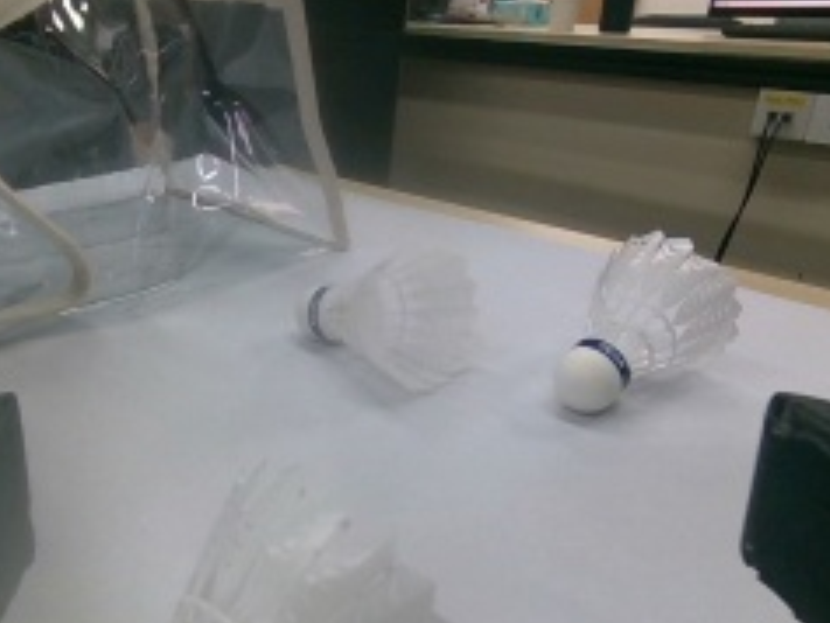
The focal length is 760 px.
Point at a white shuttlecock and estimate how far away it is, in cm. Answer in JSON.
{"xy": [667, 309], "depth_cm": 30.0}
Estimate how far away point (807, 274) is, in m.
1.311
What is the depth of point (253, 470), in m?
0.261
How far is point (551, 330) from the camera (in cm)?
37.0
